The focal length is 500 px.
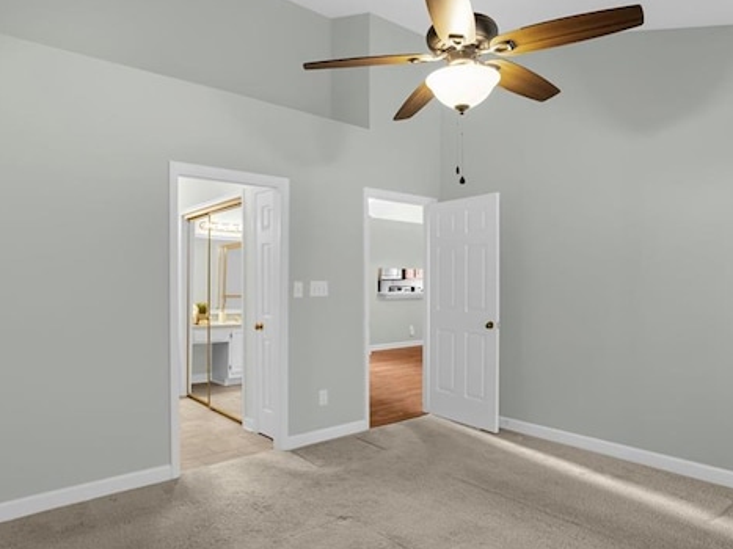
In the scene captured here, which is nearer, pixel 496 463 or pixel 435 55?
pixel 435 55

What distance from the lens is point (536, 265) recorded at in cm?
416

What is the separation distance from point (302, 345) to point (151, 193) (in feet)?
5.09

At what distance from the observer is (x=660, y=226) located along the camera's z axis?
347 cm

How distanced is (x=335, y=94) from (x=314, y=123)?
755 mm

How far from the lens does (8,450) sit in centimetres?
265

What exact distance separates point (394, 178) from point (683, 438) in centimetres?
296

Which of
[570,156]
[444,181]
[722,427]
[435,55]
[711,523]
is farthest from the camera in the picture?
[444,181]

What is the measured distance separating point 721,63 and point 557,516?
2.94 m

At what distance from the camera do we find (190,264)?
5704 millimetres

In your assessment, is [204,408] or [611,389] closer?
[611,389]

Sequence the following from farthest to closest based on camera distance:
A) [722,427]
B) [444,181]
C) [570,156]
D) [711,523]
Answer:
1. [444,181]
2. [570,156]
3. [722,427]
4. [711,523]

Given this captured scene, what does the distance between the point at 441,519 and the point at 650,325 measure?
6.68 feet

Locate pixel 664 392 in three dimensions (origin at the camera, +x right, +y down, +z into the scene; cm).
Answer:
(205, 82, 344)

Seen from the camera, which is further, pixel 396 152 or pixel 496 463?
pixel 396 152

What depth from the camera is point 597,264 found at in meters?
3.79

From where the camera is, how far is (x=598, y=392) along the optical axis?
3758 millimetres

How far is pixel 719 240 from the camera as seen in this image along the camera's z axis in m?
3.22

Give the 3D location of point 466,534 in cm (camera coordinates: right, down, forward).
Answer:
(51, 133, 252)

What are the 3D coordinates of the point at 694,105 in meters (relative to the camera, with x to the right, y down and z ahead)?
(2.13, -1.09, 3.33)

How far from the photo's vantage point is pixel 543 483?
3.16 metres

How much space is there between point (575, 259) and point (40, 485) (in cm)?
386

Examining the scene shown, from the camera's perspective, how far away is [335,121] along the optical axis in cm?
414
